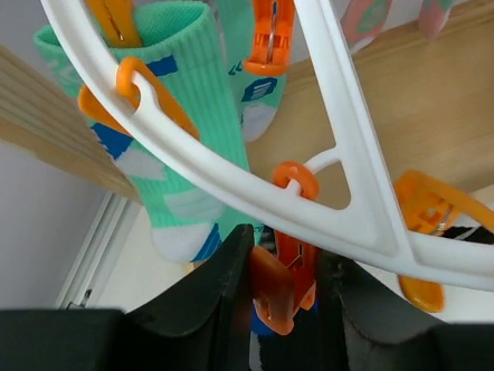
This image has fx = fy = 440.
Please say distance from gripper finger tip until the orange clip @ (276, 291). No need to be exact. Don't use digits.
three centimetres
